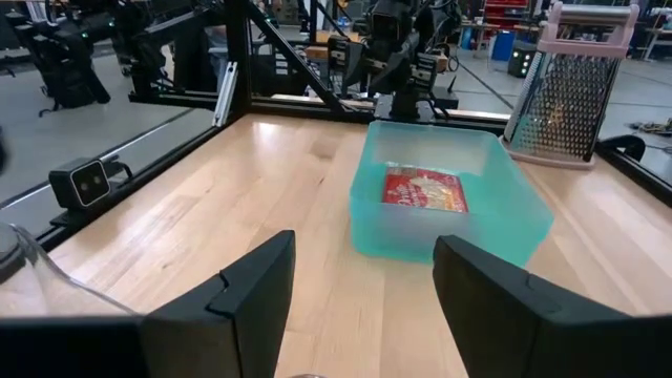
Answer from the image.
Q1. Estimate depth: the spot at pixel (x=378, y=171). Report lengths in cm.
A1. 49.9 cm

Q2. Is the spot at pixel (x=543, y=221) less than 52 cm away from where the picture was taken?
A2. Yes

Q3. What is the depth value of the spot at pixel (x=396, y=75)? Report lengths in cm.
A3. 51.6 cm

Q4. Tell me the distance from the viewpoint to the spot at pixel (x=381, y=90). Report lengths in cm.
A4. 51.5 cm

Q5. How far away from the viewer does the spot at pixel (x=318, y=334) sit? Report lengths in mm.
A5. 260 mm

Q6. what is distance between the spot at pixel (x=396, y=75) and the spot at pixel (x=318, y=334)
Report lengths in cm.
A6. 39.5 cm

